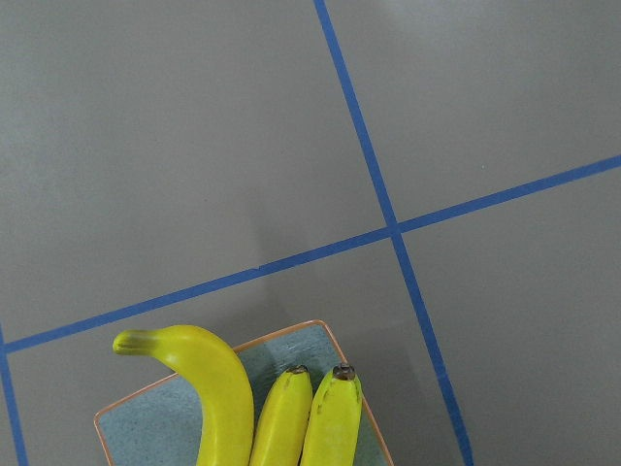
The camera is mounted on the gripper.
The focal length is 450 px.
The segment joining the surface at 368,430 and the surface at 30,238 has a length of 37.6 cm.
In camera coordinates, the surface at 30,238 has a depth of 45.6 cm.
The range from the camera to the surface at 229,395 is 33.7 cm.
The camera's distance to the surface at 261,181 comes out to 43.9 cm.
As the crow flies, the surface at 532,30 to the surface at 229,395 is 42.7 cm.
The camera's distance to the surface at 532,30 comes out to 42.9 cm.
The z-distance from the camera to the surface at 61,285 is 44.8 cm.
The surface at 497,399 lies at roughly 39.8 cm from the camera.
